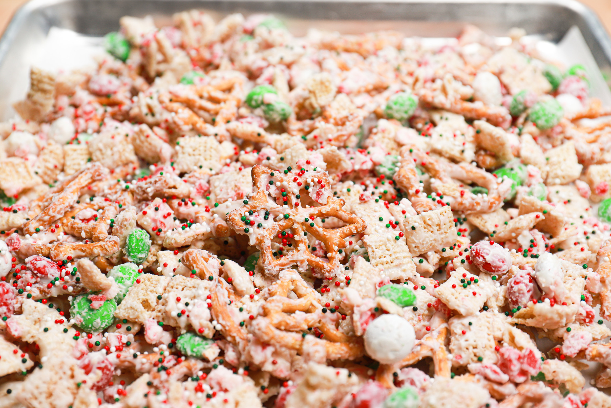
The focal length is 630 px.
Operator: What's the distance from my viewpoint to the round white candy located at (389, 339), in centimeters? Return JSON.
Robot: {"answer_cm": 17.6}
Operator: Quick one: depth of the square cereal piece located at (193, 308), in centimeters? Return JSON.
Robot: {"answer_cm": 19.0}
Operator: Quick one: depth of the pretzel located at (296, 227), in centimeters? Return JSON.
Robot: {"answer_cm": 20.0}
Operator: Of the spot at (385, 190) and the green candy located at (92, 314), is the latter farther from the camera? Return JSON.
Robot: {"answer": false}
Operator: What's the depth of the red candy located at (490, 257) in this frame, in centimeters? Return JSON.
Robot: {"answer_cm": 20.5}
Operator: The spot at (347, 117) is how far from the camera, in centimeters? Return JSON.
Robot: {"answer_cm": 24.5}
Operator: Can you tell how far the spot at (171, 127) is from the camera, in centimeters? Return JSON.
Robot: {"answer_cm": 24.5}
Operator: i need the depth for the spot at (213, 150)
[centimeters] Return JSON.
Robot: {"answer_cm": 23.7}
